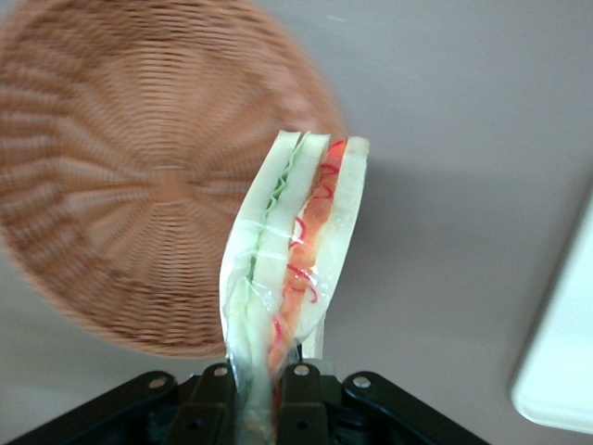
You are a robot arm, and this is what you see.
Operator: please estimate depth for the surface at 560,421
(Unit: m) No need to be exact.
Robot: 0.36
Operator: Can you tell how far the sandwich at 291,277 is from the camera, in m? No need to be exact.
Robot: 0.13
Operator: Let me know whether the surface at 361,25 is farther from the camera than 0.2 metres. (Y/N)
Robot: Y
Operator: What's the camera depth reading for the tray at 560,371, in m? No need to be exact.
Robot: 0.34
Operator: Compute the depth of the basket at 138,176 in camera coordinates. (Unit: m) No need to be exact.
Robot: 0.31
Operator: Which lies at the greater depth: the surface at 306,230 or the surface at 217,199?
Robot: surface at 217,199
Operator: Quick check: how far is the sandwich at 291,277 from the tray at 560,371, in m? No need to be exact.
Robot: 0.35
